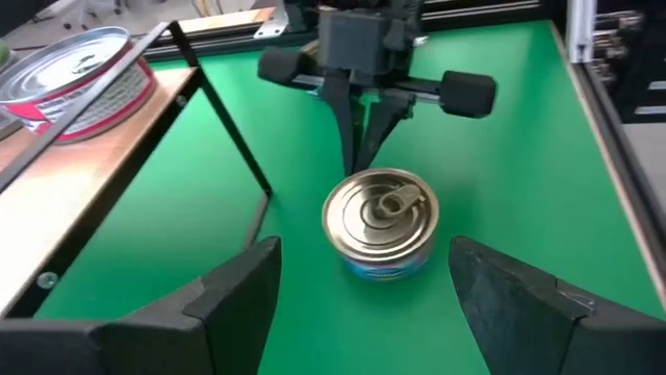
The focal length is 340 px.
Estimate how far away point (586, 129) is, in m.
0.318
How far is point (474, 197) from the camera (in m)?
0.295
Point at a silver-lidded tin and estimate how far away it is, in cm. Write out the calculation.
Location: (380, 215)
Edge pixels: (323, 224), (436, 224)
Size in the image = 436 − 323 = 113 px
True size ≈ 8.2 cm
Distance from the camera = focal length × true size ÷ size in the image = 340 × 8.2 ÷ 113 = 24.7 cm
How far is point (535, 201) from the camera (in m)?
0.280
